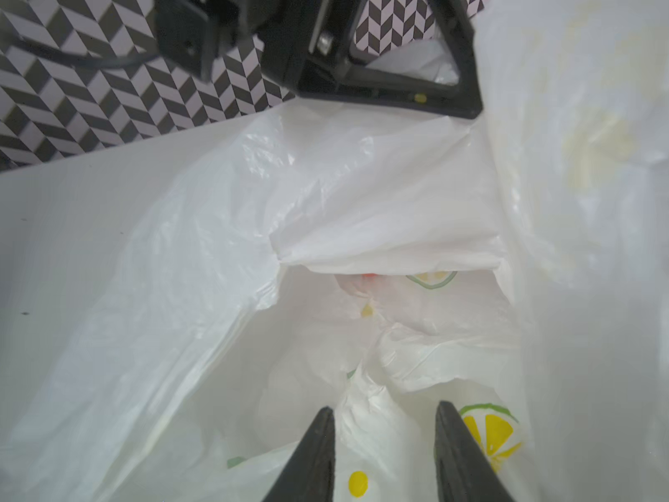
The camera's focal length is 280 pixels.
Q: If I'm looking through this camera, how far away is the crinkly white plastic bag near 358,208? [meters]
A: It's about 0.117 m away.
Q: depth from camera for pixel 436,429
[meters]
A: 0.079 m or so.
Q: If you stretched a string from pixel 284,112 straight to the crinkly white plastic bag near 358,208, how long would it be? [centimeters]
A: Roughly 5.1 cm in a straight line.
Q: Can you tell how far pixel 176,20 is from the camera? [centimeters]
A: 9.6 cm or so.
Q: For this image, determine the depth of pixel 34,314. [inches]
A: Somewhere near 10.8 in.
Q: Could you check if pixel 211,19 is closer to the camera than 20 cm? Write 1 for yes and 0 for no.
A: 1
